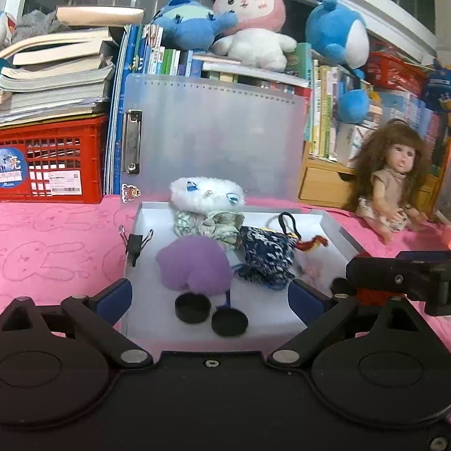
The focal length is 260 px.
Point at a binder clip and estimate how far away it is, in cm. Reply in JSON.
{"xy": [134, 243], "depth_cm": 26.8}
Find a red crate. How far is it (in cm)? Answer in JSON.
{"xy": [70, 146], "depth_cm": 36.1}
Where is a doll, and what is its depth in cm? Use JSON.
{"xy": [390, 162], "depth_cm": 43.2}
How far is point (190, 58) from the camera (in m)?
0.376
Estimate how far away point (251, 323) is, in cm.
22.9
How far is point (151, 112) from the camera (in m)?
0.373
